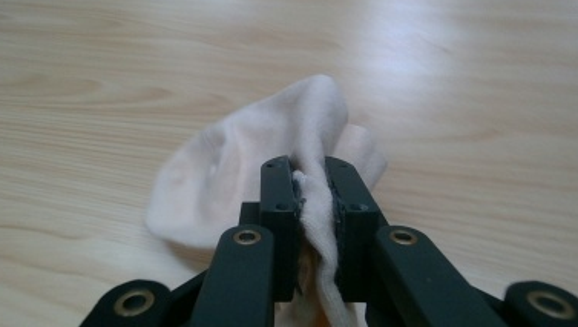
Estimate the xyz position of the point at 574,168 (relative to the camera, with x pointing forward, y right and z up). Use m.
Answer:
(0.159, 0.133, -0.002)

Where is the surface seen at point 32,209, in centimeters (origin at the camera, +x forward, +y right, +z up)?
(15.8, -12.5, -2.3)

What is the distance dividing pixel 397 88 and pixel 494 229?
0.091 meters

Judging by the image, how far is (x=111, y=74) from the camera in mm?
212

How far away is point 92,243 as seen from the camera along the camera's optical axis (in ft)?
0.481

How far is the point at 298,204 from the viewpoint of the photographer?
8.5 cm

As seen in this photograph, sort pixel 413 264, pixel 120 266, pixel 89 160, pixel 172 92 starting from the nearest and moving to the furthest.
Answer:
pixel 413 264 → pixel 120 266 → pixel 89 160 → pixel 172 92

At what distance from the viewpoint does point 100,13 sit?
255 mm

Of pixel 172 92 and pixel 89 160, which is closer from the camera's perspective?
pixel 89 160

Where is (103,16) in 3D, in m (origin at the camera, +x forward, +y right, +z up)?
(0.253, -0.144, 0.114)

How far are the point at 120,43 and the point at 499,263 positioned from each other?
0.257 m

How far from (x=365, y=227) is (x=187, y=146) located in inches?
4.62

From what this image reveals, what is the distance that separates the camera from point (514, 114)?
17.9cm

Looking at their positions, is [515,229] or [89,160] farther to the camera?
[89,160]

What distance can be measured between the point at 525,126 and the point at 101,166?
22.0cm

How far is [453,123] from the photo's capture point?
17.7 centimetres

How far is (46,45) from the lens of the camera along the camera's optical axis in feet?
0.771

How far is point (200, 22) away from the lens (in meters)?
0.241

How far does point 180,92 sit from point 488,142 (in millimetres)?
171

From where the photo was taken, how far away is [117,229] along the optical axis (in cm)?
15.0

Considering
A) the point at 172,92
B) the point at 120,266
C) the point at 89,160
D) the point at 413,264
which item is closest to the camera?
the point at 413,264

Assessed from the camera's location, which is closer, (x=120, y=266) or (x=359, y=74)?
(x=120, y=266)

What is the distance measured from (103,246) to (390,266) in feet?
0.432
